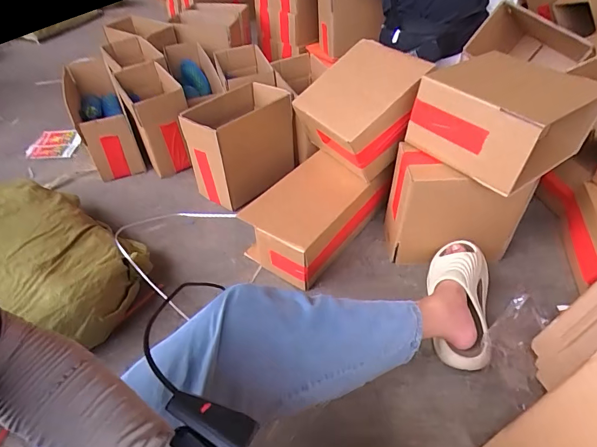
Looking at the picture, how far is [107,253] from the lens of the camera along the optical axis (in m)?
0.81

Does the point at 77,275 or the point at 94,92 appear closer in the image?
the point at 77,275

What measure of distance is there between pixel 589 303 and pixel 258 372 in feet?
1.91

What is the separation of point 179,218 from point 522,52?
1148 millimetres

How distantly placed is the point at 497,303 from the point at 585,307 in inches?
5.89

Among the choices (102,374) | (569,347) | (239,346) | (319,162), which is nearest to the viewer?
(102,374)

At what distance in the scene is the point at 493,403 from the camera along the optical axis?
69.4 cm

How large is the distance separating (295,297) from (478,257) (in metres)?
0.45

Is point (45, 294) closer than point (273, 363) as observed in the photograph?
No

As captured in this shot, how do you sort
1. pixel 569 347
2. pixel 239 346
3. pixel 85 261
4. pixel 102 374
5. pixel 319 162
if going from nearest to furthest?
pixel 102 374
pixel 239 346
pixel 569 347
pixel 85 261
pixel 319 162

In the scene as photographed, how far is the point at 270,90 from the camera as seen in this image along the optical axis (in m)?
1.16

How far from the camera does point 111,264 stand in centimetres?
77.9

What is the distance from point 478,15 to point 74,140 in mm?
1404

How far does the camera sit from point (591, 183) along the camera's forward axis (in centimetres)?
90.7

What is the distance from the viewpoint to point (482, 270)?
0.83 m

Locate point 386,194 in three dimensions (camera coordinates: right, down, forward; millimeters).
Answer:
(225, -75, 1017)

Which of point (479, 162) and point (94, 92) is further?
point (94, 92)

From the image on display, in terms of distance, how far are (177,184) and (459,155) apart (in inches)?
31.30

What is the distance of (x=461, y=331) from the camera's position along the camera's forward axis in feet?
2.41

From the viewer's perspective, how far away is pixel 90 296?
73.1 cm

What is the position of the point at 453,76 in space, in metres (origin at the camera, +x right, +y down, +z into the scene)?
(0.322, -0.306, 0.829)

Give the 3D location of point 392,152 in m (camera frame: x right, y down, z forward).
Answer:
(0.216, -0.164, 0.919)

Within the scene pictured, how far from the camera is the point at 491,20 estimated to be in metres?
1.08
